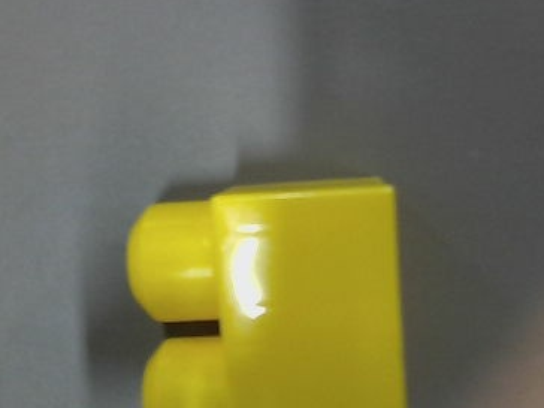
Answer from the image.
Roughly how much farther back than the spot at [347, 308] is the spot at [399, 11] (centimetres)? 3.0 centimeters
